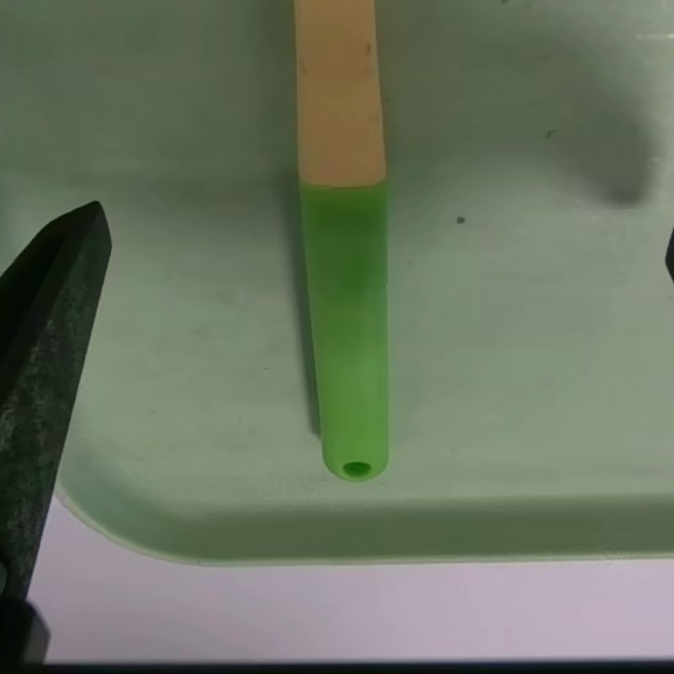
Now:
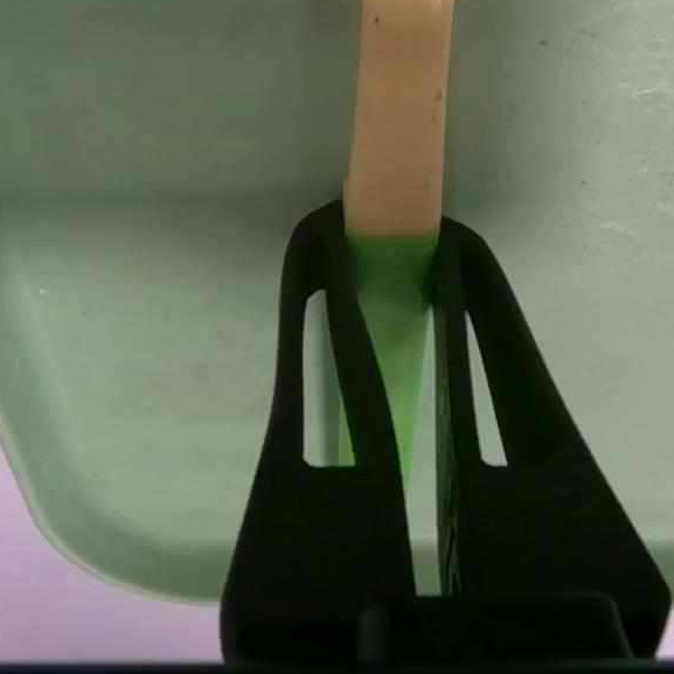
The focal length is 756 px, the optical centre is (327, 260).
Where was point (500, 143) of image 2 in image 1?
[471, 98]
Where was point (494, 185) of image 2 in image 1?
[468, 139]
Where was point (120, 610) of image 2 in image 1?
[134, 582]
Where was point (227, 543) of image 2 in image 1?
[230, 507]
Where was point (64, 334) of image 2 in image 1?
hidden
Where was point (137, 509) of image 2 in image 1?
[147, 474]
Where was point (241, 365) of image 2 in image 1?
[241, 323]
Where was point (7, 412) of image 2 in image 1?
hidden
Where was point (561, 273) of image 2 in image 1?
[536, 224]
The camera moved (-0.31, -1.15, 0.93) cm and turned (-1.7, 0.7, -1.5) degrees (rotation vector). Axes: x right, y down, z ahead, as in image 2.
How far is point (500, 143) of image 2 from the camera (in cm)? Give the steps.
Same point in image 1: (471, 98)
Lens distortion: small
Without the rotation = (471, 98) rotated by (1.7, -0.7, 1.5) degrees = (467, 79)
Parallax in y = 79 − 143 = -64 px
Pixels from centre = 79 − 260 = -181 px
Depth = (focal length × move down − pixels from centre × move ahead) / parallax = (756 × (-1.15) − (-181) × 0.93) / (-64) = (-869.4 − (-168.33)) / (-64) = -701.07 / (-64) = 11.0 cm
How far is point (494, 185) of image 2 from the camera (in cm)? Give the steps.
Same point in image 1: (468, 139)
Lens distortion: small
Without the rotation = (468, 139) rotated by (1.7, -0.7, 1.5) degrees = (463, 120)
Parallax in y = 120 − 185 = -65 px
Pixels from centre = 120 − 260 = -140 px
Depth = (focal length × move down − pixels from centre × move ahead) / parallax = (756 × (-1.15) − (-140) × 0.93) / (-65) = (-869.4 − (-130.2)) / (-65) = -739.2 / (-65) = 11.4 cm
